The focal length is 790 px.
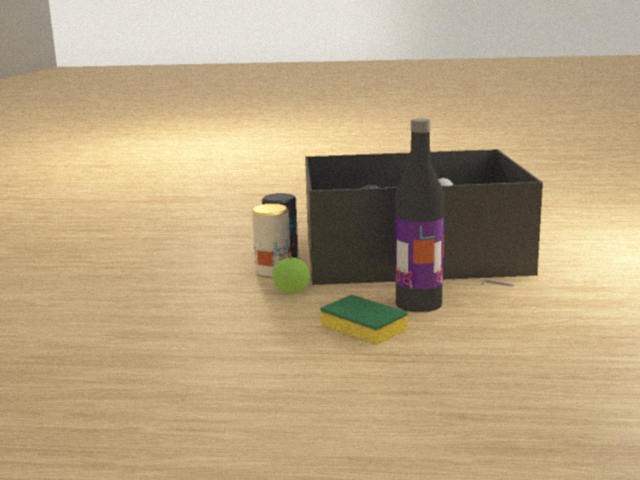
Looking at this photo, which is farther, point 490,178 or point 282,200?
point 490,178

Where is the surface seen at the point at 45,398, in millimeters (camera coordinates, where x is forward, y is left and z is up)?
(1022, 355, -205)

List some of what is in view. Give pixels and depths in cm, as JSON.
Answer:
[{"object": "can", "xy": [270, 237], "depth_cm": 140.2}, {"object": "sponge", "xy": [364, 319], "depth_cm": 116.3}]

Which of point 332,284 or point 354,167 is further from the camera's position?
point 354,167

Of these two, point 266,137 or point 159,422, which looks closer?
point 159,422

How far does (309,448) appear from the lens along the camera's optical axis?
0.892 meters

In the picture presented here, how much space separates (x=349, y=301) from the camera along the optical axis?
1.231m

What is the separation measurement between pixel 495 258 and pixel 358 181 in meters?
0.373

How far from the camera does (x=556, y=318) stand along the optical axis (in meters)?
1.219

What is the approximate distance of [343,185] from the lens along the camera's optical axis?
64.54 inches

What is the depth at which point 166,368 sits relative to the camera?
1094 millimetres

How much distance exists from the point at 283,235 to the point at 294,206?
0.098 meters

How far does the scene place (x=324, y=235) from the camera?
53.56 inches

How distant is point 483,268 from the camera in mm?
1391

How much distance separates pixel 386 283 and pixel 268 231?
228 mm

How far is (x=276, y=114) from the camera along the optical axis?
131.42 inches

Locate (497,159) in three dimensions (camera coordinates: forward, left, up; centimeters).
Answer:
(162.5, -36.5, 16.6)

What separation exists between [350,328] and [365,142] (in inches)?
61.73
